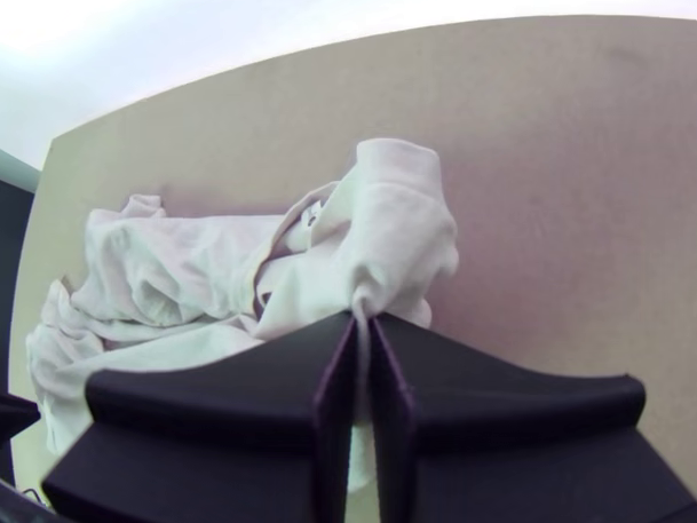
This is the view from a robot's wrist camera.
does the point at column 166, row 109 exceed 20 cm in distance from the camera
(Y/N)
Y.
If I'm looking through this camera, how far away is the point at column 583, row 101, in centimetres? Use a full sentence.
The depth of the point at column 583, row 101 is 20.0 cm.
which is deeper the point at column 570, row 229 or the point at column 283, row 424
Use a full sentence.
Between the point at column 283, row 424 and the point at column 570, row 229, the one that lies farther from the camera is the point at column 570, row 229.
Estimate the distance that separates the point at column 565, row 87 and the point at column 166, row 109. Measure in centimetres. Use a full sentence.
The point at column 166, row 109 lies at a distance from the point at column 565, row 87 of about 40.6 cm.
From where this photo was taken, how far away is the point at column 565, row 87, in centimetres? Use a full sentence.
In this image, the depth of the point at column 565, row 87 is roughly 20.6 cm.
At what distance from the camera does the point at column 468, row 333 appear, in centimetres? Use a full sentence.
The photo places the point at column 468, row 333 at a depth of 21.1 cm.
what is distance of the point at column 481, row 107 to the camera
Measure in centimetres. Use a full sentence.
The point at column 481, row 107 has a depth from the camera of 23.1 cm.
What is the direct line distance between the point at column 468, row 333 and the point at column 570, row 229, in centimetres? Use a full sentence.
The estimated distance from the point at column 570, row 229 to the point at column 468, row 333 is 8.2 cm.
